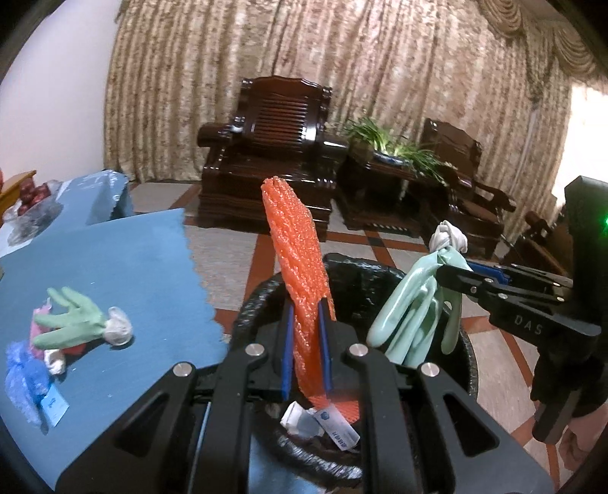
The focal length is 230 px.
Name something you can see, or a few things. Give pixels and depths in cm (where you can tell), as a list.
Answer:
- orange foam net [296,258]
- black-lined trash bin [365,274]: 38.3 cm
- blue tablecloth [125,266]: 32.3 cm

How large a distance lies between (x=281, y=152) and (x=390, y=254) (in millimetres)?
1077

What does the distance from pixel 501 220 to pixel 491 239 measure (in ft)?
0.651

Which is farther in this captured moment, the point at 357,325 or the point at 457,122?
the point at 457,122

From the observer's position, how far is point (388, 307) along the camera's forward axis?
0.157 metres

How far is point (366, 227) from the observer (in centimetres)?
170.1

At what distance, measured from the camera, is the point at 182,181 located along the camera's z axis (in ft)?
6.494

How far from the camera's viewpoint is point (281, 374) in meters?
0.069

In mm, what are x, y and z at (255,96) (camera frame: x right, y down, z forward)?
(-388, -1170, 1482)

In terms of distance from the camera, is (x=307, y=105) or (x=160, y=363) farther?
(x=307, y=105)

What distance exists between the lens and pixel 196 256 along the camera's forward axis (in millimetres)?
1130

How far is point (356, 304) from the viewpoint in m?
0.398

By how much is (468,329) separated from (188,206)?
1.985m

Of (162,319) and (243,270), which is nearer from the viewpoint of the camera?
(162,319)

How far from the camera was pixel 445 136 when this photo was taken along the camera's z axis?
1.697 meters

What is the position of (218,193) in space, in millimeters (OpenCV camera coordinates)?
(-504, -323, 1254)

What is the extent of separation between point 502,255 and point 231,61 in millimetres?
3205

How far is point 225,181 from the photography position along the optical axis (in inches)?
48.04
